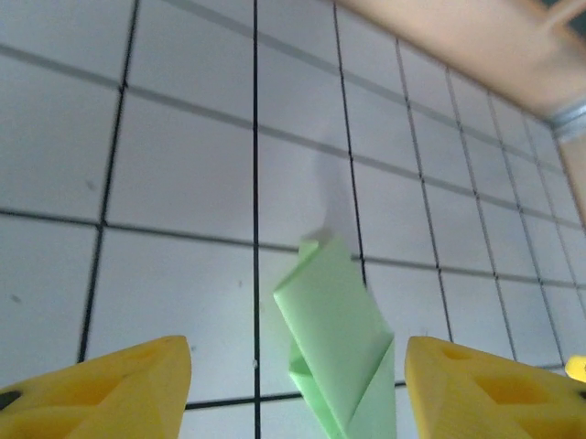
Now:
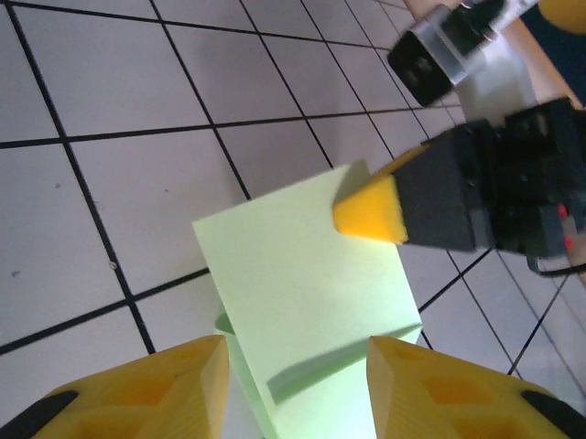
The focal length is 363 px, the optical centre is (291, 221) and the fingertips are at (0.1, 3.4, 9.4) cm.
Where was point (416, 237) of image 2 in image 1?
out of view
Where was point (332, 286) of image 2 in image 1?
out of view
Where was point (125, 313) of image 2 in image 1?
[251, 410]
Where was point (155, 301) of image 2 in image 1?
[274, 407]
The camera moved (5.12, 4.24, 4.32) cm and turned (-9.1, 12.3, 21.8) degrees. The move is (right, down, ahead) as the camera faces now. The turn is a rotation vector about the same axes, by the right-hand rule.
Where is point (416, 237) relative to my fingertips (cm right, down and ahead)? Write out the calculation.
In image 1: out of view, so can't triangulate
Estimated depth: about 17.2 cm
Right of the camera = (x - centre x) * depth / focal length = (416 - 291) * 17.2 / 363 = 5.9 cm
Down from the camera = (y - centre y) * depth / focal length = (237 - 221) * 17.2 / 363 = 0.8 cm
Offset = (right, down, depth) - fingertips = (5.9, 0.8, 17.2) - (0.1, 3.4, 9.4) = (5.8, -2.6, 7.8) cm
Between the fingers? no
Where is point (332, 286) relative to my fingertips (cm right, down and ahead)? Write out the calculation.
In image 1: out of view, so can't triangulate
Estimated depth: about 19.2 cm
Right of the camera = (x - centre x) * depth / focal length = (332 - 291) * 19.2 / 363 = 2.2 cm
Down from the camera = (y - centre y) * depth / focal length = (286 - 221) * 19.2 / 363 = 3.4 cm
Offset = (right, down, depth) - fingertips = (2.2, 3.4, 19.2) - (0.1, 3.4, 9.4) = (2.1, 0.0, 9.8) cm
Between the fingers? no
